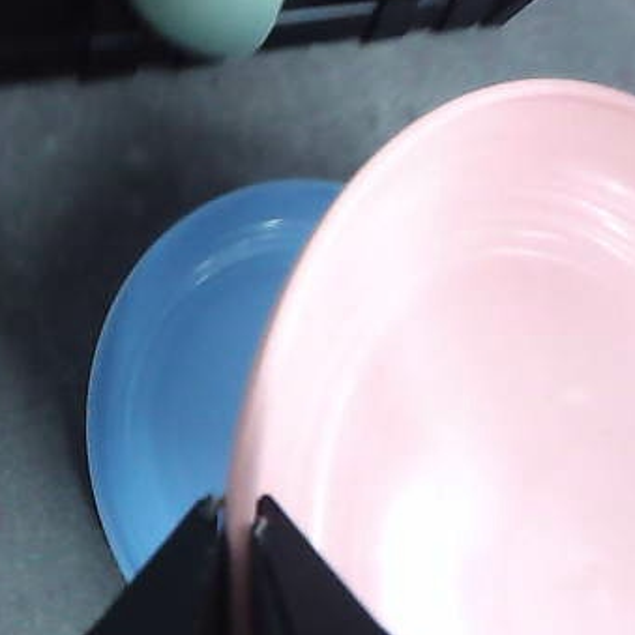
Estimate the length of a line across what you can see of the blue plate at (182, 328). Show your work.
Real size: about 13.9 cm
Edge pixels: (110, 545), (248, 188)
Size in pixels = sqrt((248 - 110)^2 + (545 - 188)^2) = 383 px
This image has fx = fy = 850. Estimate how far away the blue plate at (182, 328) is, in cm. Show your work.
Depth = focal length * real size / size in pixels = 850 * 13.9 / 383 = 30.8 cm
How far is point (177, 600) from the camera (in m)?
0.092
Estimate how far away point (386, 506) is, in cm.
14.1
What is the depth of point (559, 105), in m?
0.164
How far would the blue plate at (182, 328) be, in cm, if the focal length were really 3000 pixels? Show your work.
Depth = focal length * real size / size in pixels = 3000 * 13.9 / 383 = 108.9 cm
